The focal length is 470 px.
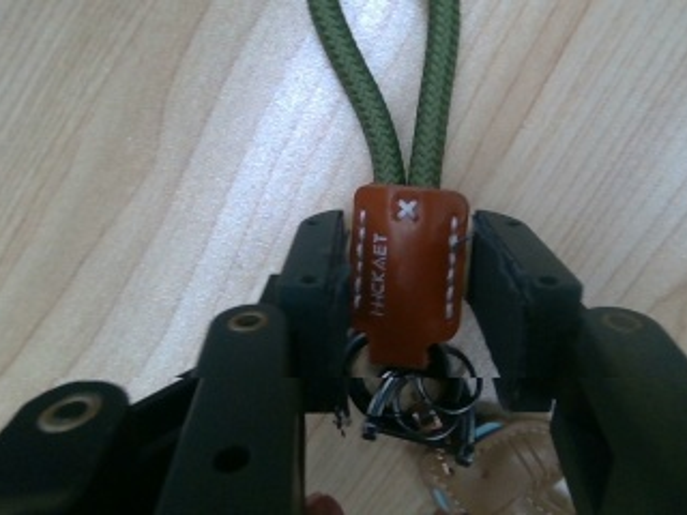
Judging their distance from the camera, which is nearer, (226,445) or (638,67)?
(226,445)

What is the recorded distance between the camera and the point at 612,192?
105mm

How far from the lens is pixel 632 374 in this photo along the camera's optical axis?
6.0cm

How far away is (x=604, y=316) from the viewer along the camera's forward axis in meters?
0.073

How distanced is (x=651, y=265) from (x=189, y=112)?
0.115 meters

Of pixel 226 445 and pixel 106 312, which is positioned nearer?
pixel 226 445

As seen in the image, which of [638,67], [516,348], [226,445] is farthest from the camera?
[638,67]

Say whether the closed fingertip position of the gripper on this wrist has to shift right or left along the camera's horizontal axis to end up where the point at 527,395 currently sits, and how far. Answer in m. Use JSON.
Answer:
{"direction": "right", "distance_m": 0.019}

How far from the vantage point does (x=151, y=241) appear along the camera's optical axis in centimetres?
11.6

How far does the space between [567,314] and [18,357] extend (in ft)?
0.416

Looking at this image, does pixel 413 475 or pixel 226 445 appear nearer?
pixel 226 445

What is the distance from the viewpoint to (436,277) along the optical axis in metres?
0.089

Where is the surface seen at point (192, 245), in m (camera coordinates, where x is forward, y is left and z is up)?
(0.115, 0.036, 0.003)

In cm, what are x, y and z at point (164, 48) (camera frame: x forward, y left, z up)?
(11.1, 4.1, 4.8)

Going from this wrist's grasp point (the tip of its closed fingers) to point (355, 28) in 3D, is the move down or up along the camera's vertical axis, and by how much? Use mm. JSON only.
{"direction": "up", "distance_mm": 48}

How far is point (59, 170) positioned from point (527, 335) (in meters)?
0.111

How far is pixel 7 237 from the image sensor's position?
118mm

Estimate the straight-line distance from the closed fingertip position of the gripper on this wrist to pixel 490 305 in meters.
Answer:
0.029

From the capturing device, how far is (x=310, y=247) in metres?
0.087

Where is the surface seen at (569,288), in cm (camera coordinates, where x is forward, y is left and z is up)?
(7.1, -3.6, -0.5)

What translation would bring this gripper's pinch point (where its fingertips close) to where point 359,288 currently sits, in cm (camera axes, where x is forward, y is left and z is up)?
(-1.5, 1.0, -1.1)

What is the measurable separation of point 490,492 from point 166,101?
0.119 meters

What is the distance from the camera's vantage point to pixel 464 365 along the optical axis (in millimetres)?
95

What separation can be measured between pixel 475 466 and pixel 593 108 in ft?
0.280

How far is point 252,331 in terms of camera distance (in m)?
0.073

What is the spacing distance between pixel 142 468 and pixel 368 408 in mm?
45

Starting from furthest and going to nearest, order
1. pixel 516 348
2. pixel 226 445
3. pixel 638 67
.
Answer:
pixel 638 67 > pixel 516 348 > pixel 226 445
